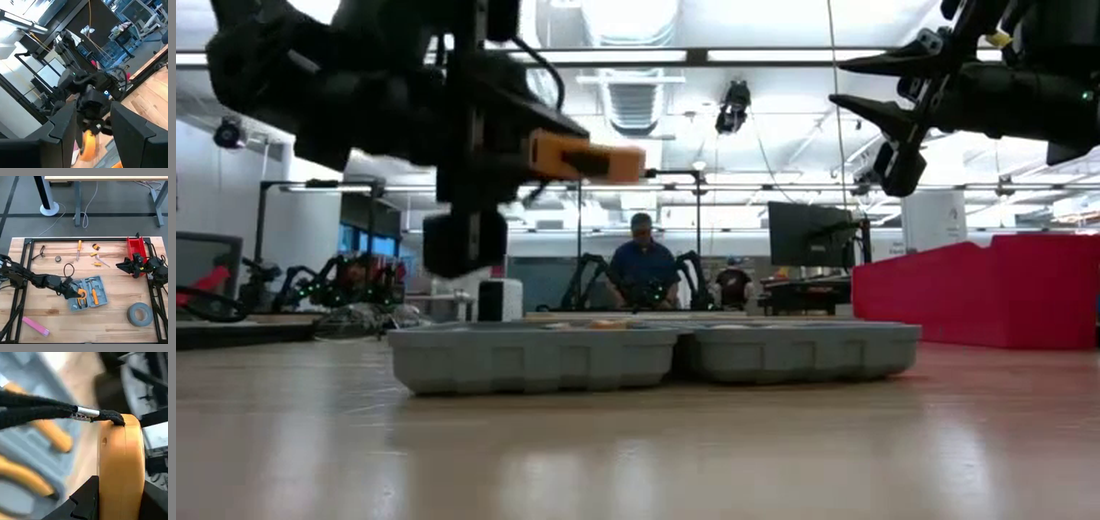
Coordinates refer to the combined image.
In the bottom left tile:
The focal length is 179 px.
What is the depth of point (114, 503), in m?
0.081
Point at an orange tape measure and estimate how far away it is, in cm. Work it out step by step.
Position in the image: (118, 476)
Opposite edges: (98, 482), (144, 482)
Size in pixels = 144 - 98 = 46 px
Physical size ≈ 2.0 cm
Distance from the camera = focal length * physical size / size in pixels = 179 * 2.0 / 46 = 7.8 cm
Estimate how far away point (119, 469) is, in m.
0.078
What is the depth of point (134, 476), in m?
0.078
